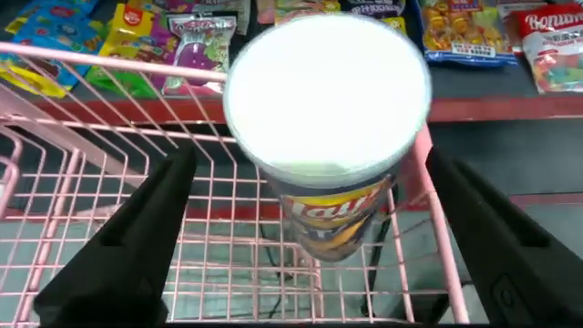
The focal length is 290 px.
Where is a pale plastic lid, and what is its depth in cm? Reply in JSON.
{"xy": [326, 97], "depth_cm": 10.3}
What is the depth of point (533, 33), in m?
0.50
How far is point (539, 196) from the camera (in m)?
0.90
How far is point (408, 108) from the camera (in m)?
0.10
